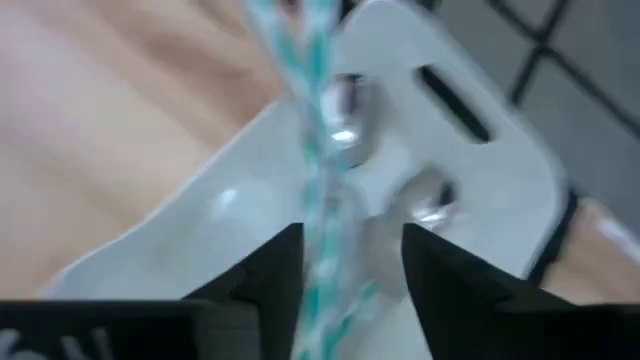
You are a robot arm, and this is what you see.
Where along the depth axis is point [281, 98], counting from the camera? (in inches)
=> About 8.6 inches
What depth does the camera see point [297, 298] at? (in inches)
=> About 3.6 inches
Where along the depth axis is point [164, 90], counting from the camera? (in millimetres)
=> About 195 millimetres
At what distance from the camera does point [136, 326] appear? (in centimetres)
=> About 3.5 centimetres
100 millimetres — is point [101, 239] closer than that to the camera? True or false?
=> False
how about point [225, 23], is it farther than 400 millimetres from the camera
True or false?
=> False
